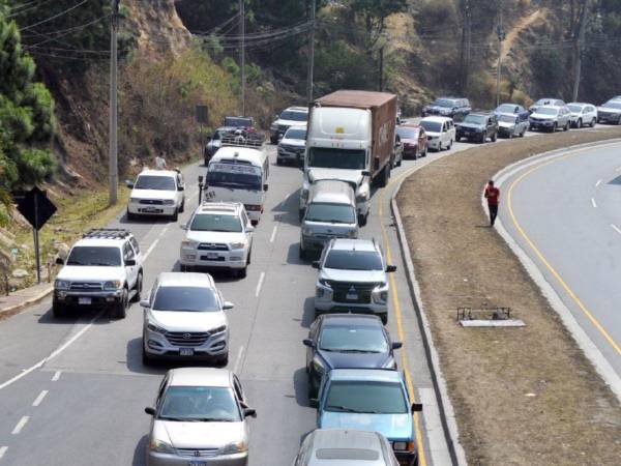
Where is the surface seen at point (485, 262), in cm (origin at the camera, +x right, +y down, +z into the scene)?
(537, 90, 3594)

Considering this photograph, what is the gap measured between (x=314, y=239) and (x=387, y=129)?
14565 mm

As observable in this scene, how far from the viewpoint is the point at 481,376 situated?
23.3 metres

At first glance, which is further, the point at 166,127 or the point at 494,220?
the point at 166,127

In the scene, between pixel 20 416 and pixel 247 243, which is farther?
pixel 247 243

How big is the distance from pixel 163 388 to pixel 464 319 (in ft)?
38.2

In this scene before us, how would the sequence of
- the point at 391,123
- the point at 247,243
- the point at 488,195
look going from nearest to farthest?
the point at 247,243 < the point at 488,195 < the point at 391,123

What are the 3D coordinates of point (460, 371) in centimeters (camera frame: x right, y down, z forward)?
(303, 280, 2375)

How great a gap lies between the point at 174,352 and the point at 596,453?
8683 millimetres

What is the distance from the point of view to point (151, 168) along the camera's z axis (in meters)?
59.1

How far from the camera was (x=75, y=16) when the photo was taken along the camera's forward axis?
54188mm

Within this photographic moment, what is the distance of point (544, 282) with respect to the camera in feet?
110

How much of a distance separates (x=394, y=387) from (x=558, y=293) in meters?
14.5

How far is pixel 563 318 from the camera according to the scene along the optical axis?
29.0 meters

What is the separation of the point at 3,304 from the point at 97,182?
26919 millimetres

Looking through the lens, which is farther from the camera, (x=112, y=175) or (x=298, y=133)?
(x=298, y=133)

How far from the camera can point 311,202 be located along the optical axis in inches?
1446

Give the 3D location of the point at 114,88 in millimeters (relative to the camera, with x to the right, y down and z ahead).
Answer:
(-7297, -5372, 43656)

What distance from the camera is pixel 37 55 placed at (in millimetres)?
55562

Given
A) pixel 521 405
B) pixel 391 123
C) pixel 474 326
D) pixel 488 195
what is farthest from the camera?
pixel 391 123

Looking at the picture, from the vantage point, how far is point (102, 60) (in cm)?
5828

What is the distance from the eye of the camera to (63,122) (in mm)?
57438

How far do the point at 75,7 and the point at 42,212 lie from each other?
25324mm
